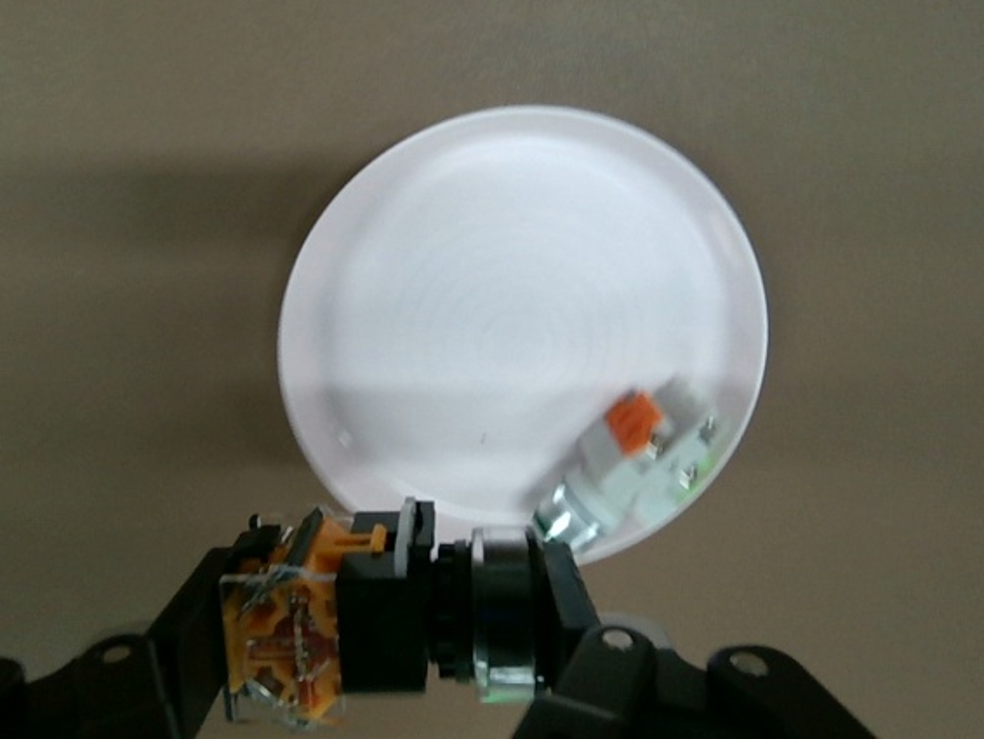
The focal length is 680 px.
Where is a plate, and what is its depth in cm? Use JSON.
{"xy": [525, 265], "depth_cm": 26.2}
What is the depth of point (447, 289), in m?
0.265
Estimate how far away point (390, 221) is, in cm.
25.6
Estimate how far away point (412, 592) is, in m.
0.130
